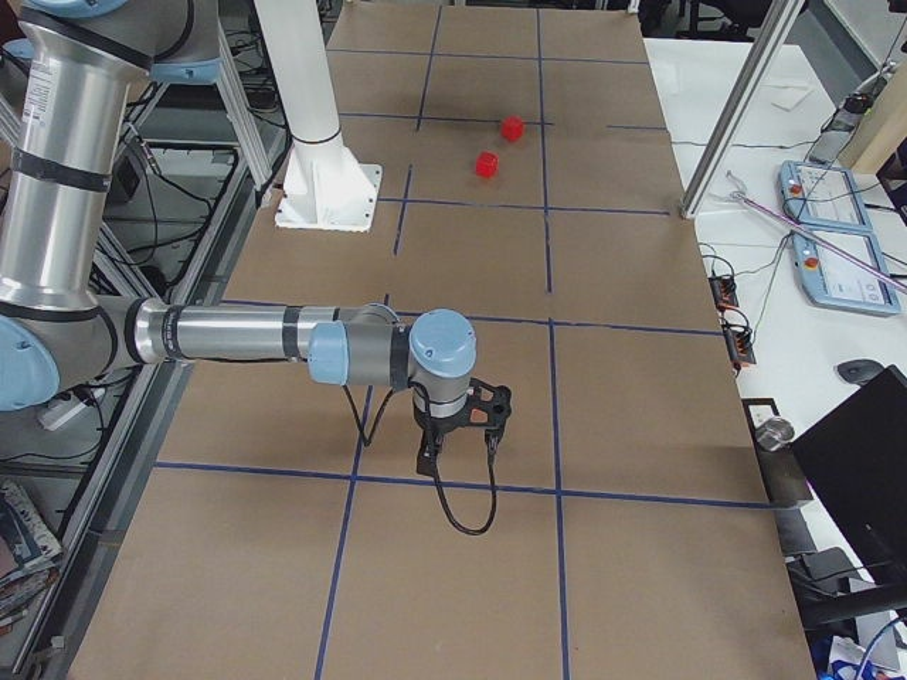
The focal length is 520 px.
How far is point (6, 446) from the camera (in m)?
1.830
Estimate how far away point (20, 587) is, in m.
1.499
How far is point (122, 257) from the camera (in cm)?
180.0
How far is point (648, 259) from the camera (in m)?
1.356
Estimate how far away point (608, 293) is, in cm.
129.4
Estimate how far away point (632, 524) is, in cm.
97.6
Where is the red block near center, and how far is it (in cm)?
(486, 163), 151.8 cm
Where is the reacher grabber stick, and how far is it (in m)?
(740, 194), 1.645 m
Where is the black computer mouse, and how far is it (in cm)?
(858, 371), 125.7 cm
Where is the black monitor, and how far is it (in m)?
(855, 461), 0.858 m
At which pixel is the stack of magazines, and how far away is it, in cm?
(30, 554), 152.8 cm
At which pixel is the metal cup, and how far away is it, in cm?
(773, 434), 108.6 cm
